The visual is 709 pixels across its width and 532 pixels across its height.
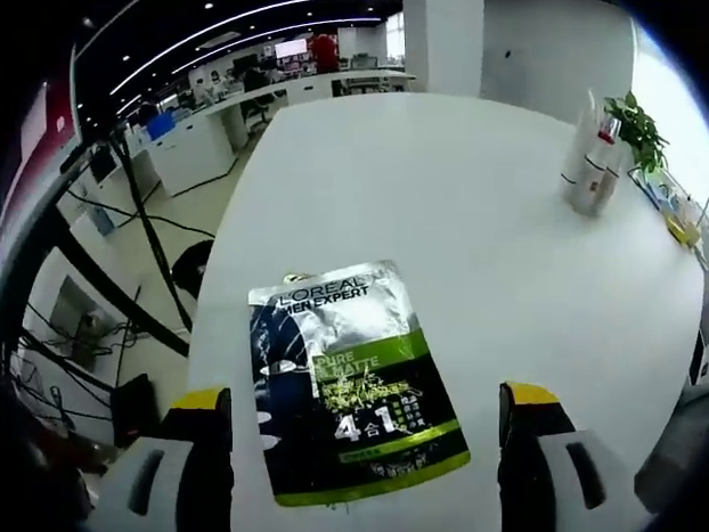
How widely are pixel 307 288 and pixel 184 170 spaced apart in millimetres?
2729

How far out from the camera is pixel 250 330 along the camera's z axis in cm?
15.4

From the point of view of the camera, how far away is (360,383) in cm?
12.7

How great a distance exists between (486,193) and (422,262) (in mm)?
148

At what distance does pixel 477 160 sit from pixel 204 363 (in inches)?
16.29

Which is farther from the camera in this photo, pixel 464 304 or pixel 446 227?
pixel 446 227

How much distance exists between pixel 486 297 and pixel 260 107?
4.141 meters

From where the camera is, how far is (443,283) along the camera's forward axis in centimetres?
17.2

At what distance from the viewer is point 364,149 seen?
13.24 inches

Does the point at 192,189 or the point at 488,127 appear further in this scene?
the point at 192,189

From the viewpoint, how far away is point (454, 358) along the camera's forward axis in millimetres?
134

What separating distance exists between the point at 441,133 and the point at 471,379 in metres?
0.427

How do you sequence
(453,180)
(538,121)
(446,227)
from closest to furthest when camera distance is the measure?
(446,227) → (453,180) → (538,121)

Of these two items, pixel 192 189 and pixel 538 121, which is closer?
pixel 538 121

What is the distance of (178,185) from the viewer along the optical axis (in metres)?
2.031

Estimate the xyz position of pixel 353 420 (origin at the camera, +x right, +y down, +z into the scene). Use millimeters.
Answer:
(-1, 85, 113)

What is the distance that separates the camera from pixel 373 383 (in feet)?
0.415

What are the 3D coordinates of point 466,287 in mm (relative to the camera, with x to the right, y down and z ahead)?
(85, 16, 167)

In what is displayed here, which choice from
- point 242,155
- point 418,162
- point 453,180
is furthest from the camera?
point 242,155

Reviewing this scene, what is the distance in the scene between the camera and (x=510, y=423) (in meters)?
0.057

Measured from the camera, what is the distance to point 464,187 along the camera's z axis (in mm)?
256

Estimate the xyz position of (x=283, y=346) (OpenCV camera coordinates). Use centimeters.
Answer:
(-4.6, 5.2, 14.5)

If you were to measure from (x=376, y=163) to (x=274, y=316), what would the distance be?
240mm
